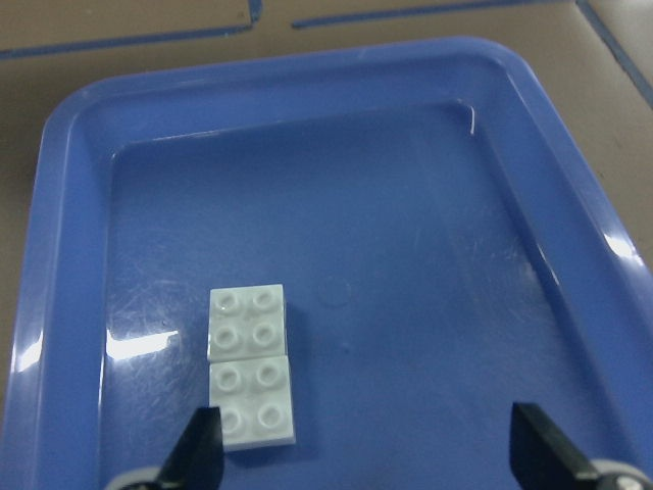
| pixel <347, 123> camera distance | 28.6 cm |
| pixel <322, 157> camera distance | 27.2 cm |
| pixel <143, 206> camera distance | 25.5 cm |
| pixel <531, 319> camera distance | 22.3 cm |
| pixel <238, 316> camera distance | 20.3 cm |
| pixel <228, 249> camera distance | 24.2 cm |
